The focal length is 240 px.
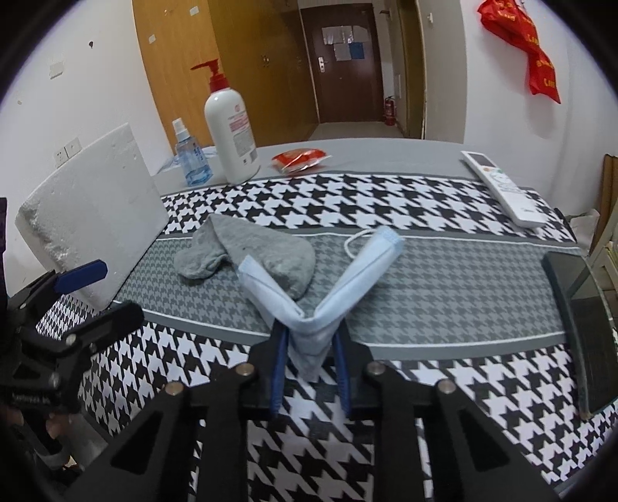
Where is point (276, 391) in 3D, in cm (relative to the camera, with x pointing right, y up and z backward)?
(-1.2, -4.7, -7.6)

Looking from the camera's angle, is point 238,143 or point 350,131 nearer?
point 238,143

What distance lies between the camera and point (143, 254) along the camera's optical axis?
25.4cm

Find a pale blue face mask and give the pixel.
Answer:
(332,297)

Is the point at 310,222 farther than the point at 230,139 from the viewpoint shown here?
No

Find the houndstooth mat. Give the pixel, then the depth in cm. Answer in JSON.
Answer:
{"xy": [425, 278], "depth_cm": 16.7}

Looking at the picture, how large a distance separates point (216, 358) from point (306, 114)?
320.8cm

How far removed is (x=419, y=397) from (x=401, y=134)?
322.2 cm

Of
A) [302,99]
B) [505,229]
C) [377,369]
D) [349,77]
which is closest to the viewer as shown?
[377,369]

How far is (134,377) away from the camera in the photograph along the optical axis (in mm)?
139

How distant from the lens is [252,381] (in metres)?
0.076

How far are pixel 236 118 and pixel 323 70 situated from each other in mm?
3613

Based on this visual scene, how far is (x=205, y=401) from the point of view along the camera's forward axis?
6.7 centimetres

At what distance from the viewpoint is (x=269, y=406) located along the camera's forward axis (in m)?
0.067

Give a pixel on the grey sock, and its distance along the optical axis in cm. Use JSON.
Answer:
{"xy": [274, 251], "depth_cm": 19.2}

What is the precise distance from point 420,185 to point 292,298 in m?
0.212

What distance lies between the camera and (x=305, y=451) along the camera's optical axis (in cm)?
10.0

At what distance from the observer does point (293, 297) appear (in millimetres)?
172

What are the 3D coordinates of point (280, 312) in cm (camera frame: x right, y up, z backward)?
(-1.4, -2.5, -11.6)

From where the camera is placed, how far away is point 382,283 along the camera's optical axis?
0.565 feet
